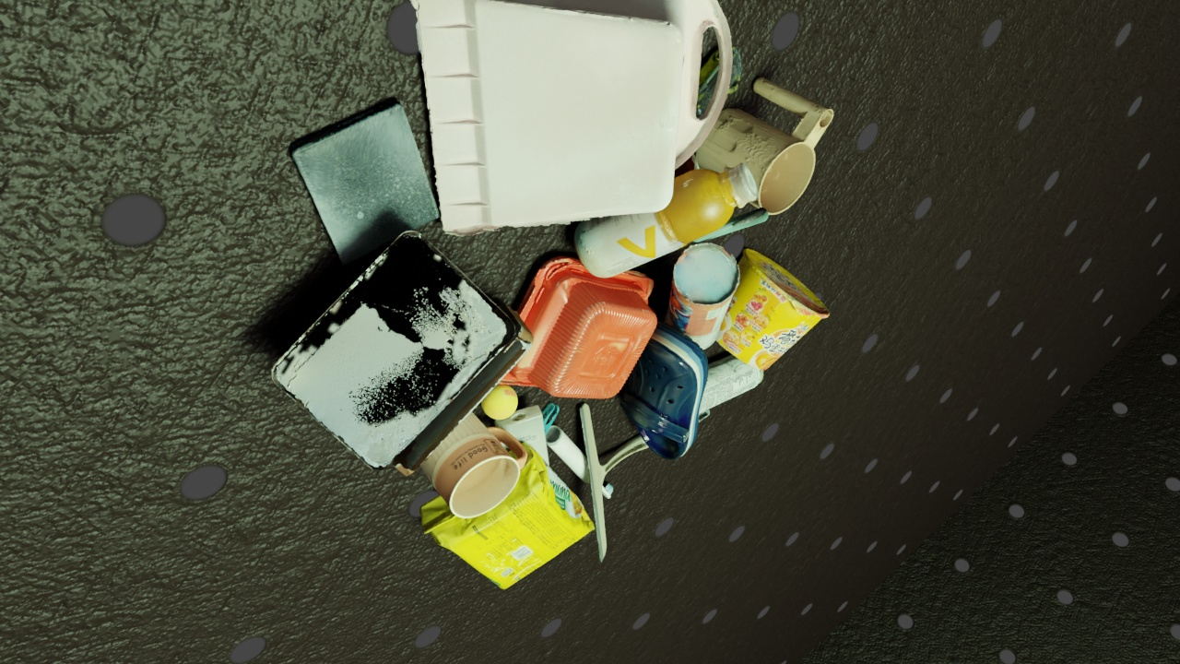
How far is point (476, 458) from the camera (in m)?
0.870
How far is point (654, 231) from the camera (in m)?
0.815
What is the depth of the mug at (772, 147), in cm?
91.9
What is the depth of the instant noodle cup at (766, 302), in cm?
110.3
